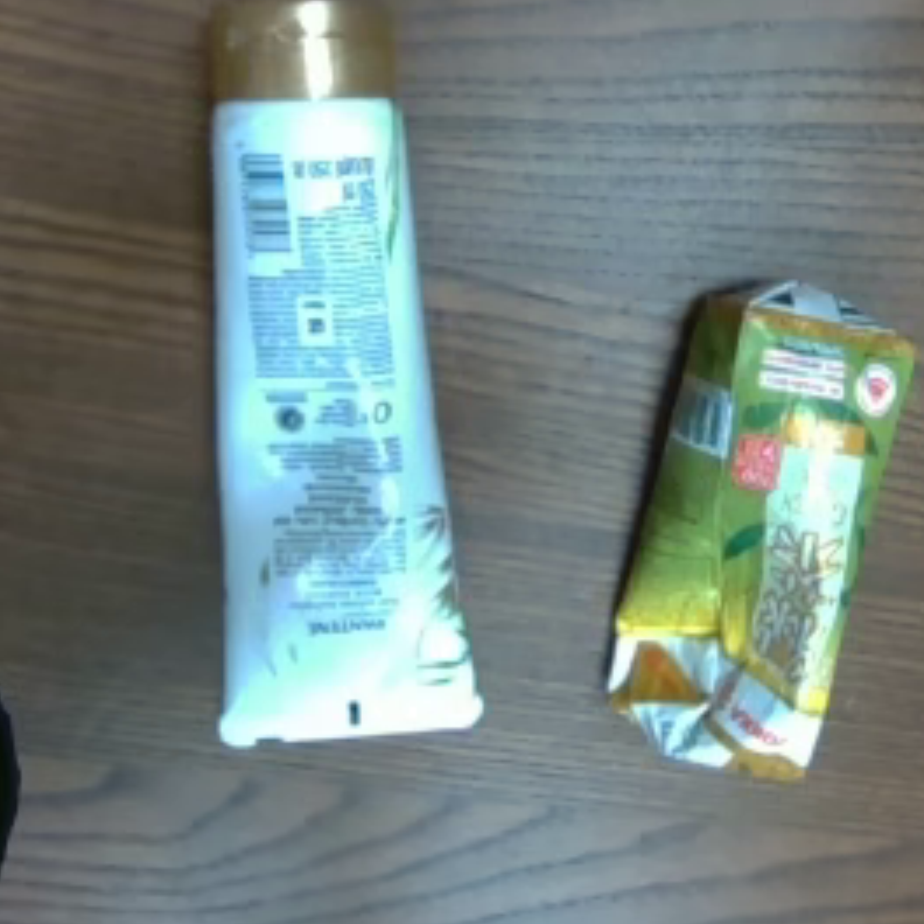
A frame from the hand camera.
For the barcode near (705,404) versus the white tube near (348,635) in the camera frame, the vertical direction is up.
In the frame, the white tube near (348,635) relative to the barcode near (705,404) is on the left.
